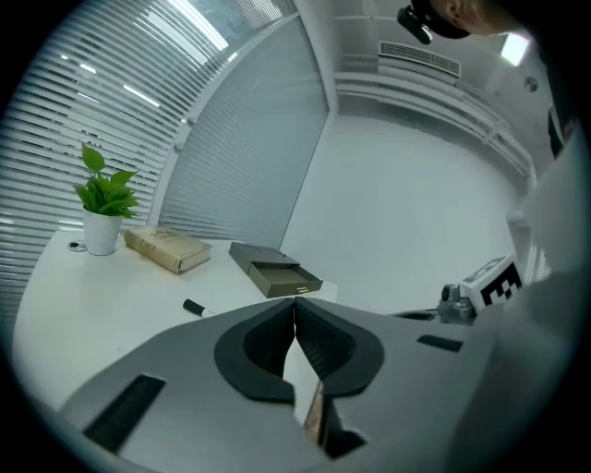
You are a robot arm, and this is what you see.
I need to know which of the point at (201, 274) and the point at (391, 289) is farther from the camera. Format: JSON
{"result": "point at (391, 289)"}
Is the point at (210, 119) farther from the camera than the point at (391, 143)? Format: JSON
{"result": false}
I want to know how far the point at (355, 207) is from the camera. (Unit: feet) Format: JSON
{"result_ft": 4.3}
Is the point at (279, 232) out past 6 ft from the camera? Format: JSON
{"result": false}
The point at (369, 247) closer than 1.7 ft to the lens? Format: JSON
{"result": false}
